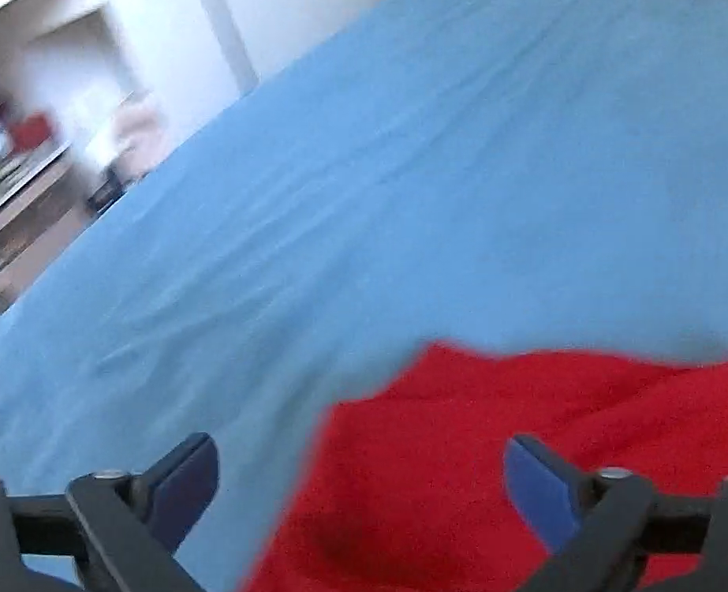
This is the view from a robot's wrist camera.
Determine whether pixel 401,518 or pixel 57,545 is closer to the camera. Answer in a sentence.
Checking pixel 401,518 against pixel 57,545, the one with less depth is pixel 57,545.
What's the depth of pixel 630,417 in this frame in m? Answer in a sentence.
The range from the camera to pixel 630,417 is 0.28 meters.
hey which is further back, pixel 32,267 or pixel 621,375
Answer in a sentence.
Of the two, pixel 32,267 and pixel 621,375, the farther is pixel 32,267.
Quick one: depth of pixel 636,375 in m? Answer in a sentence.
Seen from the camera, pixel 636,375 lies at a depth of 0.31 meters.
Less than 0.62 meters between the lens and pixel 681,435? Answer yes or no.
Yes.
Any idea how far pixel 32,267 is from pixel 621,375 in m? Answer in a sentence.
As the crow flies, pixel 32,267 to pixel 621,375 is 1.06 meters.
